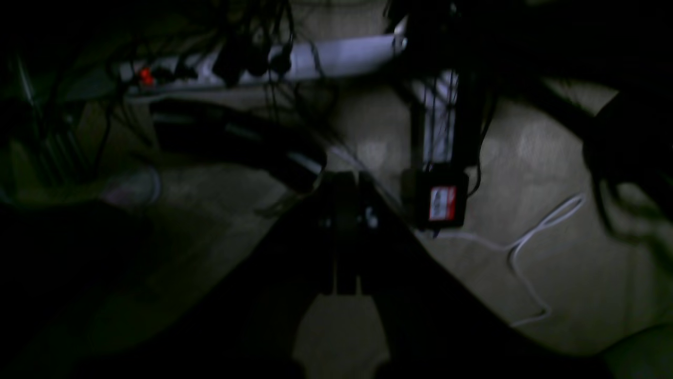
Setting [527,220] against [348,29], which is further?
[527,220]

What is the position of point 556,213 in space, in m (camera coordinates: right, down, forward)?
(0.379, 0.038, 0.504)

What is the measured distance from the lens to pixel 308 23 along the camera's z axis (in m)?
0.370

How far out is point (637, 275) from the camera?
546 millimetres

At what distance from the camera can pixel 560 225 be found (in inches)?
20.20

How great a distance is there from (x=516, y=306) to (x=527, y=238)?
16.4cm

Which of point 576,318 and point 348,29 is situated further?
point 576,318

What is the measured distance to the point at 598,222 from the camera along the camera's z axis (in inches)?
19.99

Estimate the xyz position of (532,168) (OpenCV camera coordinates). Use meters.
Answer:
(0.316, -0.040, 0.472)

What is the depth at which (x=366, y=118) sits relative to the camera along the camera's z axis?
1.430 ft

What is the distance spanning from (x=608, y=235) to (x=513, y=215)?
7.39 inches

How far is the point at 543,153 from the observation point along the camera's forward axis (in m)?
0.462

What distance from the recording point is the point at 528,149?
0.459 m

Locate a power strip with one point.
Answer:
(304,62)

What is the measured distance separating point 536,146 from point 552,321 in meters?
0.400

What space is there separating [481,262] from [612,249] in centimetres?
24.2

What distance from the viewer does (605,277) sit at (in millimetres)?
552
